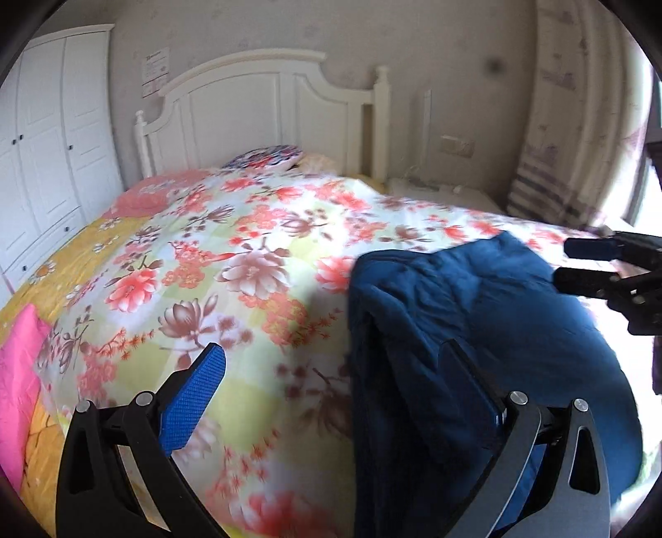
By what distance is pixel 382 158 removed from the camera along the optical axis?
3.569 feet

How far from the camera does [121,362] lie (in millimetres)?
172

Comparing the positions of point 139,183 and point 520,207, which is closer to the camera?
point 520,207

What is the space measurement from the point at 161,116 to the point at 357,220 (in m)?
1.477

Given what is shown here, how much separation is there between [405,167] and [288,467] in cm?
122.8

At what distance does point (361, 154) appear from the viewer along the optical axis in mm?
1106

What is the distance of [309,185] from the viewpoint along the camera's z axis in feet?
1.564

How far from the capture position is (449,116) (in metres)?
0.931

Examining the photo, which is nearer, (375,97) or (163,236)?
(163,236)

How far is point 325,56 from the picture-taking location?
843 mm

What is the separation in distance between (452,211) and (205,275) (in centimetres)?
49.3

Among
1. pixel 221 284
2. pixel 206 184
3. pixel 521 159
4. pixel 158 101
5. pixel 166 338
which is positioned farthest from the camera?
pixel 158 101

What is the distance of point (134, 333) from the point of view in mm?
197

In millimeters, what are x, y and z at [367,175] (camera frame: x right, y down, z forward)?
(168, -469, 1157)

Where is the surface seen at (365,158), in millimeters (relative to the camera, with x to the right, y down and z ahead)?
(157, -542, 1113)

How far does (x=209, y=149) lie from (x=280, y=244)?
1226 millimetres

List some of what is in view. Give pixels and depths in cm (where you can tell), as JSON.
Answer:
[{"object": "floral quilt", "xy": [248, 257], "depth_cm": 29.0}, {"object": "large dark blue padded garment", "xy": [476, 323]}, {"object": "curtain", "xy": [579, 124]}]

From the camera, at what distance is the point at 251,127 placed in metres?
1.081
